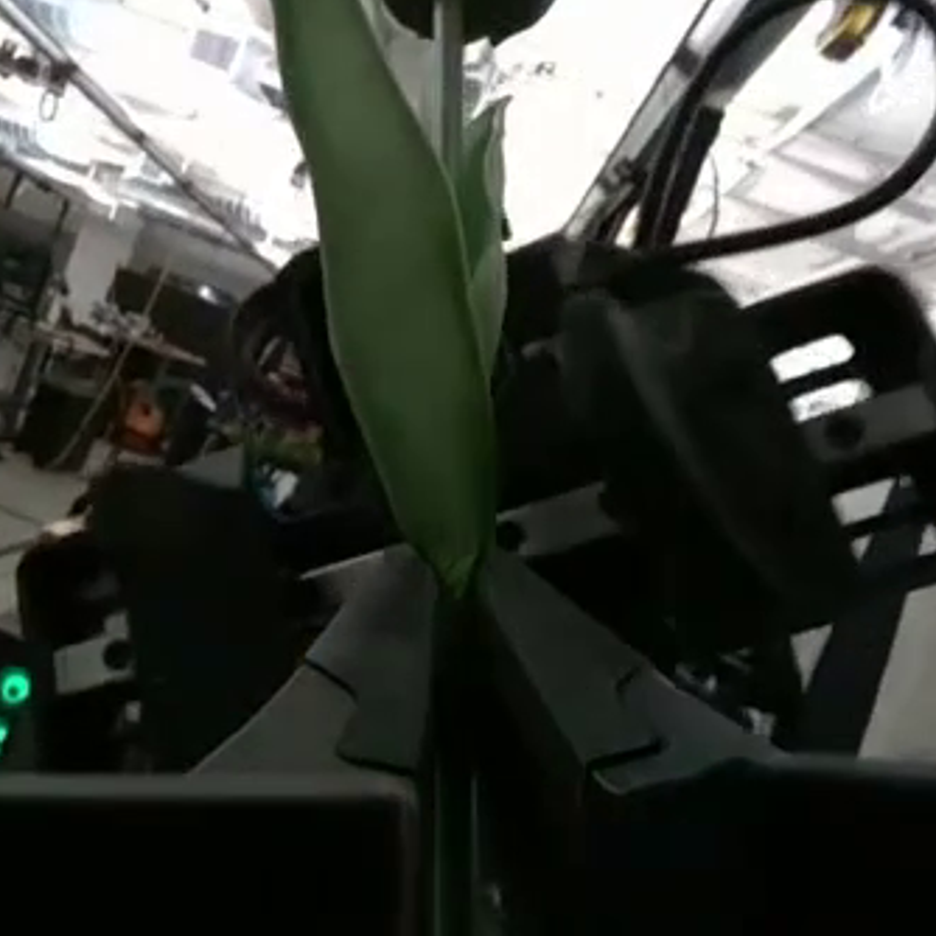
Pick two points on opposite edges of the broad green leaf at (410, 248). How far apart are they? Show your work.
Actual size ~ 1.6 cm
Endpoints: (322, 268), (465, 237)
Apparent size = sqrt((465 - 322)**2 + (268 - 237)**2) = 146 px
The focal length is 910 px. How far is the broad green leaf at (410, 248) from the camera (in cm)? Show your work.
Depth = focal length * actual size / apparent size = 910 * 1.6 / 146 = 10.0 cm
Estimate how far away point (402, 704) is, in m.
0.067
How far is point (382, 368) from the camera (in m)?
0.100
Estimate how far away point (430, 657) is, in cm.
7.6
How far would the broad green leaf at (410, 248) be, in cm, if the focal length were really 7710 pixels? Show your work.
Depth = focal length * actual size / apparent size = 7710 * 1.6 / 146 = 84.5 cm
